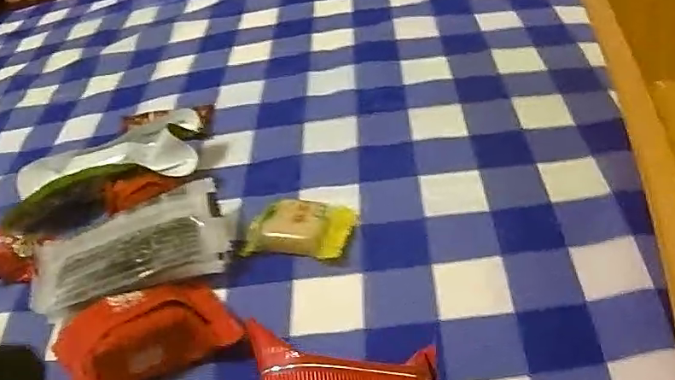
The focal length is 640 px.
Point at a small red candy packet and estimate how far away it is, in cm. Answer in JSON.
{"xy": [125, 341], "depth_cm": 21.3}
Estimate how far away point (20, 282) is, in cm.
28.0
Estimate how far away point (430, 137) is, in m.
0.310
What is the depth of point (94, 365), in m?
0.206
